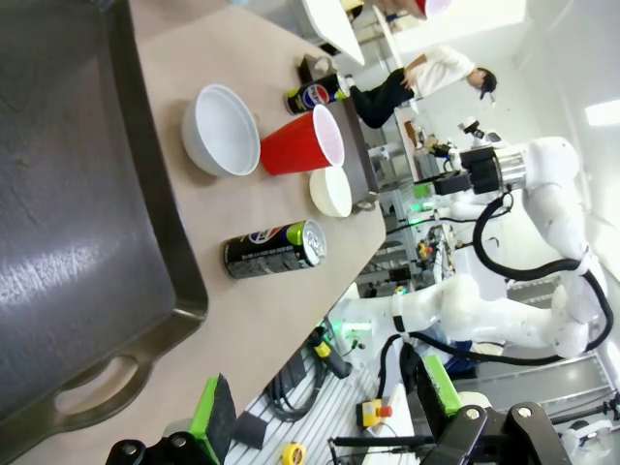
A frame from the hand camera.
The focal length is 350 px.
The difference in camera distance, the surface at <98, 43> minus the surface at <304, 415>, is -53.6 centimeters.
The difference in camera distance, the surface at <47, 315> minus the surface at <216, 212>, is -22.7 centimeters.
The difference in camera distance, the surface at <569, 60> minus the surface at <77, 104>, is 231.0 centimeters.
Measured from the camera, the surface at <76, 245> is 25.8 centimeters away.
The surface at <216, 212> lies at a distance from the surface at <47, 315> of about 26.2 centimeters.
